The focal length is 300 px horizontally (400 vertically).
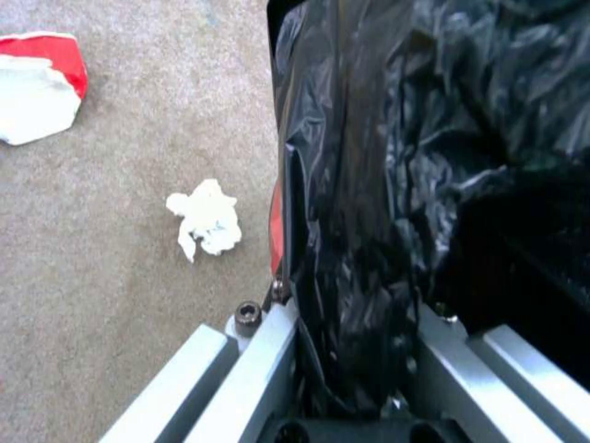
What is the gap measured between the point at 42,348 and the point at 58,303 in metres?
0.03

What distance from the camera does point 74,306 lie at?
0.31m

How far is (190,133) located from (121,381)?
261 mm

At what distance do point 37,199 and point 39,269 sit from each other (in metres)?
0.06

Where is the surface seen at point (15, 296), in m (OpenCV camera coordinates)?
(-0.270, 0.058, 0.291)

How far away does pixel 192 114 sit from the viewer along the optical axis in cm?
45.6

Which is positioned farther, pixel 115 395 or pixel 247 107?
pixel 247 107

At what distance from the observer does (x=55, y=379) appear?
28.0 centimetres

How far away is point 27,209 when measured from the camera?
321mm

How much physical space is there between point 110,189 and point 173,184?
7.3 centimetres

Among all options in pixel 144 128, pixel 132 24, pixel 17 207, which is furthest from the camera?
pixel 132 24

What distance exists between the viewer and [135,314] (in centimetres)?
32.5

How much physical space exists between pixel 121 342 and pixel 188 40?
1.247 ft

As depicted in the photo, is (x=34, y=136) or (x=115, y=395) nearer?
(x=115, y=395)

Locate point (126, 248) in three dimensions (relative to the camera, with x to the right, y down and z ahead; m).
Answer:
(-0.191, 0.027, 0.346)

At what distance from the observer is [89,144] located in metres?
0.37

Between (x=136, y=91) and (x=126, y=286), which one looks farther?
(x=136, y=91)

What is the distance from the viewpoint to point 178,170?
1.347 ft

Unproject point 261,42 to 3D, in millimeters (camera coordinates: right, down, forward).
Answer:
(-59, -258, 587)

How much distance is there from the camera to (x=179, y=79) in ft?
1.54

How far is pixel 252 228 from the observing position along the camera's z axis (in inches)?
16.81

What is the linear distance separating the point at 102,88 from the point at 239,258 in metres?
0.26

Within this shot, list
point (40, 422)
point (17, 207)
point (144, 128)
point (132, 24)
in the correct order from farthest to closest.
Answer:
point (132, 24), point (144, 128), point (17, 207), point (40, 422)
